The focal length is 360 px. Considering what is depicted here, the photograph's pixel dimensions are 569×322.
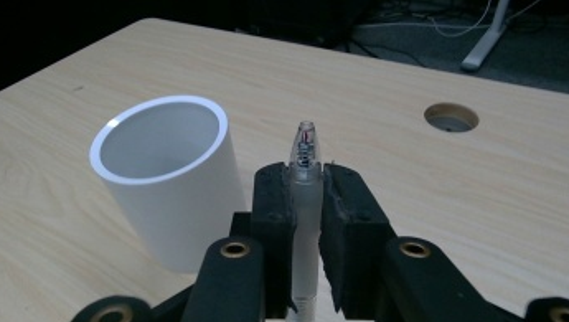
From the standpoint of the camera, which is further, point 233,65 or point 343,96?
point 233,65

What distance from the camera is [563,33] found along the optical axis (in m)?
1.719

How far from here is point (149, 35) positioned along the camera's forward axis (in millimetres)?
588

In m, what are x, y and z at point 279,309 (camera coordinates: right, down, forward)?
(-0.001, 0.033, 0.079)

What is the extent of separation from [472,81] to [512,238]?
20.8cm

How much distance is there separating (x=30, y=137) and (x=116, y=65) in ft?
0.555

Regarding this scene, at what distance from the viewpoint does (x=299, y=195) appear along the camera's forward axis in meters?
0.093

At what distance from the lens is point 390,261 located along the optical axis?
7.0 cm

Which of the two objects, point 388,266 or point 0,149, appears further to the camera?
point 0,149

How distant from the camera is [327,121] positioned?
371 millimetres

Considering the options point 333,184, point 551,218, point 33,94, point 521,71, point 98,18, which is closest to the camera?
point 333,184

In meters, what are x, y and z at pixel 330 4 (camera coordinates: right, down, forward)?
(0.208, -0.709, 1.644)

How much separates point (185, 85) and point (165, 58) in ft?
0.304

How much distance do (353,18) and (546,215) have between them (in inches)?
68.13

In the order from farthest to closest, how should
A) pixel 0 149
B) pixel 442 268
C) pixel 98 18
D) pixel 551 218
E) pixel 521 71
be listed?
pixel 521 71
pixel 98 18
pixel 0 149
pixel 551 218
pixel 442 268

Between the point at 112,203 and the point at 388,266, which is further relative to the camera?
the point at 112,203

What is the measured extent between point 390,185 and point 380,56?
1526mm

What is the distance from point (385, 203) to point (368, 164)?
47 millimetres

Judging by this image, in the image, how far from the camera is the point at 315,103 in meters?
0.396

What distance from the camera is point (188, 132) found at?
259 millimetres

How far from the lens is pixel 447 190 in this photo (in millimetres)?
290

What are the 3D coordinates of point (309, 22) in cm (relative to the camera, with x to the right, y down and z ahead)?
(11.8, -66.4, 173.9)

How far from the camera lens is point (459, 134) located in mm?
338
